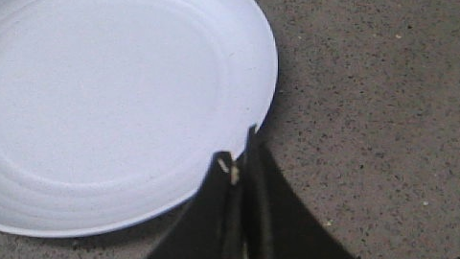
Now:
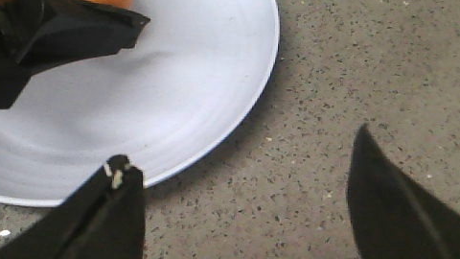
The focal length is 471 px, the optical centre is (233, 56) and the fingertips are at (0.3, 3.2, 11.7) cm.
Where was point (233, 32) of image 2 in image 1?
[234, 66]
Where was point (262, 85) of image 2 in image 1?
[262, 117]
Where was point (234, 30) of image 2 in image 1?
[234, 65]
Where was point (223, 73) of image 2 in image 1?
[225, 106]
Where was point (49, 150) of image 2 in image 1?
[59, 183]
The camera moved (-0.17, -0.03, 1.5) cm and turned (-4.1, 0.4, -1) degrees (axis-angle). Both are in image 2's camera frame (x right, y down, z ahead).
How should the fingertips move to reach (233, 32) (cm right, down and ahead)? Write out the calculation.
Match in image 1: (234, 66)
Lens distortion: small
With the camera's turn undone = (234, 66) rotated by (4.1, -0.4, 1) degrees = (231, 32)
Disparity in x = 231 - 233 = -2 px, too small to triangulate
Estimated depth ≈ 30.6 cm
Right of the camera = (x - centre x) · depth / focal length = (233 - 233) · 30.6 / 471 = 0.0 cm
Down from the camera = (y - centre y) · depth / focal length = (32 - 56) · 30.6 / 471 = -1.6 cm
From the fingertips = (right, down, depth) - fingertips = (0.0, -1.6, 30.6) - (0.3, 3.2, 11.7) = (-0.3, -4.8, 18.9) cm
Would closing now pinch that exact spot? no
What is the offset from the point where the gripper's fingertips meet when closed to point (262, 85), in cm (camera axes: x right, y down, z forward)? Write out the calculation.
Match in image 1: (262, 117)
Lens distortion: small
With the camera's turn undone = (262, 117) rotated by (4.1, -0.4, 1) degrees = (258, 83)
Disparity in x = 258 - 262 = -4 px, too small to triangulate
Estimated depth ≈ 25.4 cm
Right of the camera = (x - centre x) · depth / focal length = (262 - 233) · 25.4 / 471 = 1.6 cm
Down from the camera = (y - centre y) · depth / focal length = (85 - 56) · 25.4 / 471 = 1.6 cm
From the fingertips = (right, down, depth) - fingertips = (1.6, 1.6, 25.4) - (0.3, 3.2, 11.7) = (1.3, -1.6, 13.7) cm
Would closing now pinch that exact spot? no
